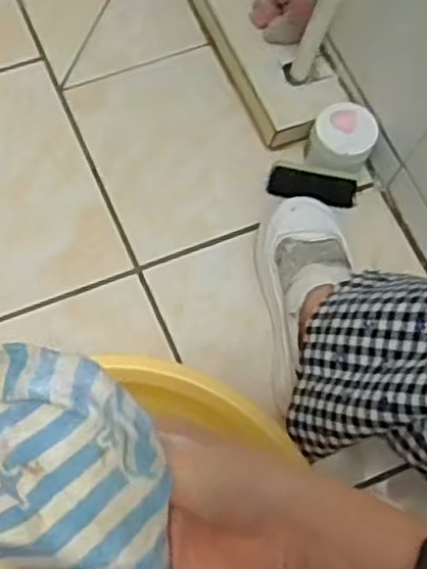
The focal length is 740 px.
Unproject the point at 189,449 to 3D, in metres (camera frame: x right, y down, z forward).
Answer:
(-0.010, 0.071, 0.314)

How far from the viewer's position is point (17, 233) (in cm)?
83.6

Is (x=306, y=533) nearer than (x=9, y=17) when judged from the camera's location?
Yes

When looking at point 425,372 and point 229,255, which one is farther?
point 229,255

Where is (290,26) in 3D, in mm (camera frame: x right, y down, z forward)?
(89, -305, 912)

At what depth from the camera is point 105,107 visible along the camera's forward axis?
0.917 m

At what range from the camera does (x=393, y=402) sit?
0.510 m

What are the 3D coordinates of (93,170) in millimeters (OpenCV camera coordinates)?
(-143, -136, 878)

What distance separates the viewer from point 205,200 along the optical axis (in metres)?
0.869

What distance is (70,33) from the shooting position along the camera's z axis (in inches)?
37.33

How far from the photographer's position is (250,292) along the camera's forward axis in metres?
0.836

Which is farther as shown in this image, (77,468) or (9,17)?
(9,17)

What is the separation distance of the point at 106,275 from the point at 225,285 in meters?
0.134

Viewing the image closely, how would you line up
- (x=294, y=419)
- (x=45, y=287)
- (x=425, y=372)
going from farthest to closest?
(x=45, y=287) → (x=294, y=419) → (x=425, y=372)

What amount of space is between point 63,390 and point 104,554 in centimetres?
7.2

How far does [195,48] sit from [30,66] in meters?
0.213

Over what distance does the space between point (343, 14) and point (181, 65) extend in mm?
212

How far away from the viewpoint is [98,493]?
0.304 m

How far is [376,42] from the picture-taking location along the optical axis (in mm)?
824

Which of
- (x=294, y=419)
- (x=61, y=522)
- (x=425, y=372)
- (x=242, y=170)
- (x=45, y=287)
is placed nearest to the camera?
(x=61, y=522)

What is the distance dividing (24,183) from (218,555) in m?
0.626

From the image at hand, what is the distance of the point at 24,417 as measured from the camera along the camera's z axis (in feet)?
1.009

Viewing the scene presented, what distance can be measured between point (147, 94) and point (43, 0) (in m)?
0.191
